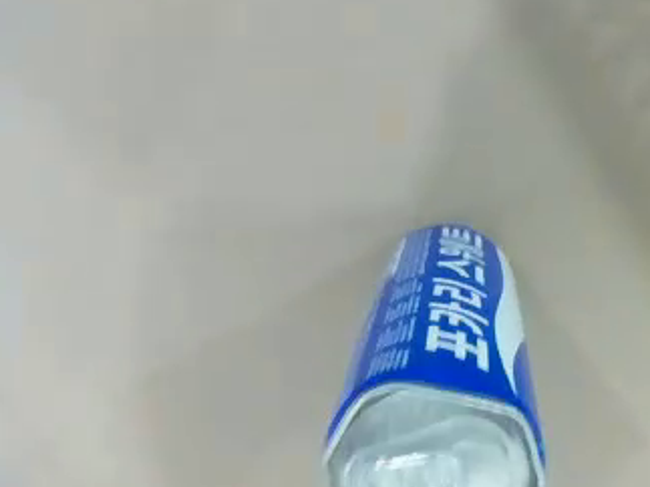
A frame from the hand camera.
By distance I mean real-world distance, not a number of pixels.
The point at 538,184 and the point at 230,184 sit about 11.8 cm from each other.
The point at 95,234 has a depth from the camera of 30.0 cm.
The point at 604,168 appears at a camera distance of 25.4 cm.
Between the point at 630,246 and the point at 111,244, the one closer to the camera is the point at 630,246.
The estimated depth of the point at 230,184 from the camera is 28.3 cm.
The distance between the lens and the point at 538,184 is 26.1 cm.
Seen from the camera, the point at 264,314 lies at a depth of 29.6 cm.
